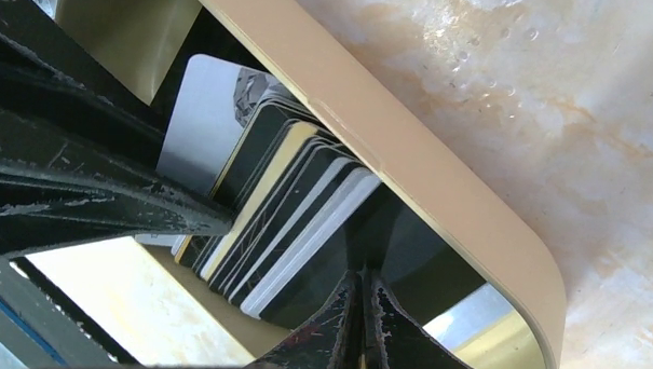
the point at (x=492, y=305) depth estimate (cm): 15.0
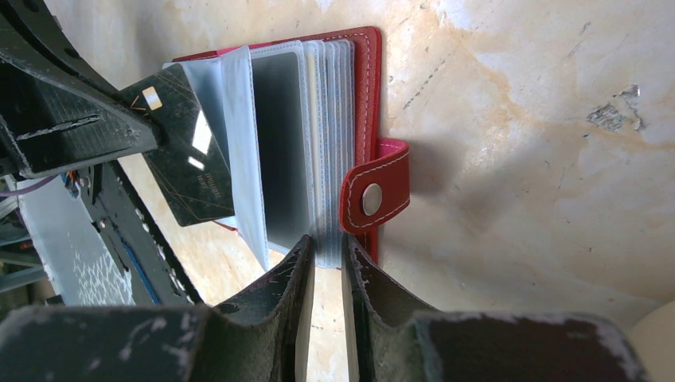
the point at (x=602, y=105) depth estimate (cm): 9.0
